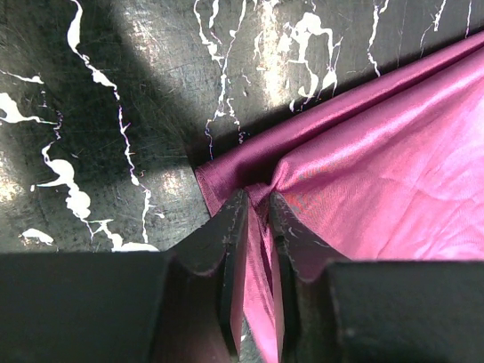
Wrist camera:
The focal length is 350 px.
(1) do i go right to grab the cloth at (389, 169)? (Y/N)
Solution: Y
